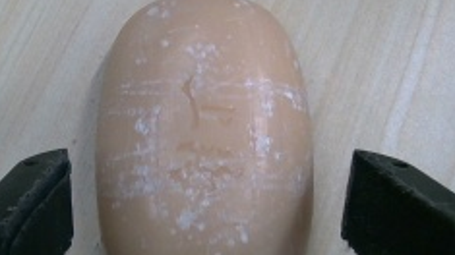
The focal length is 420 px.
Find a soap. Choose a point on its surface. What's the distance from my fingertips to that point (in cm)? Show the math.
Where the fingertips would meet: pixel (210, 174), depth ≈ 11.2 cm
Soap: pixel (204, 151), depth ≈ 10.3 cm
Forward = object depth - fingertip depth = 10.3 - 11.2 = -0.9 cm
Right of the fingertips ≈ -0.2 cm
Down from the fingertips ≈ -0.6 cm
Distance = √(forward² + right² + down²) = √((-0.9)² + (-0.2)² + (-0.6)²) = 1.1 cm
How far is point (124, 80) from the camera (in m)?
0.111
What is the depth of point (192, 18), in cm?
11.3
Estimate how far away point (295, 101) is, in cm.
10.9
